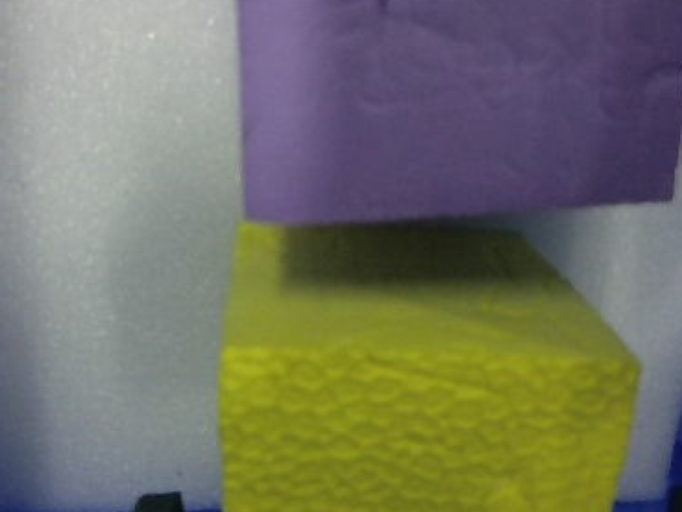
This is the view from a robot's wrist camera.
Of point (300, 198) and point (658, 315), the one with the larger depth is point (658, 315).
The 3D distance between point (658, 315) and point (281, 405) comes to eleven centimetres.
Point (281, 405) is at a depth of twelve centimetres.
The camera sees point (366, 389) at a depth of twelve centimetres.
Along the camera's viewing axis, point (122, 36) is sixteen centimetres out.
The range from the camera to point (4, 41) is sixteen centimetres.
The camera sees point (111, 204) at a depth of eighteen centimetres.
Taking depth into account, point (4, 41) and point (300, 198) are eight centimetres apart.
